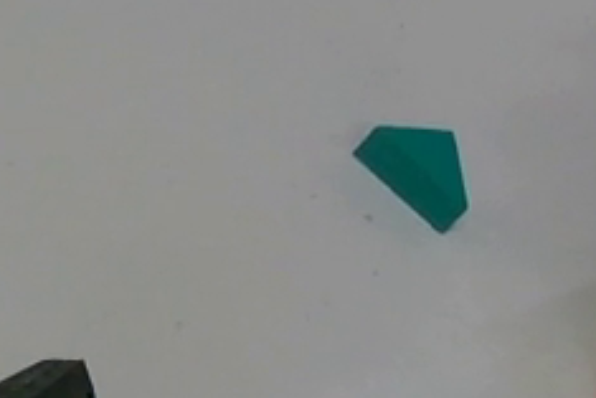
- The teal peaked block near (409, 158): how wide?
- approx. 0.043 meters
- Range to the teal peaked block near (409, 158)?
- approx. 0.380 meters
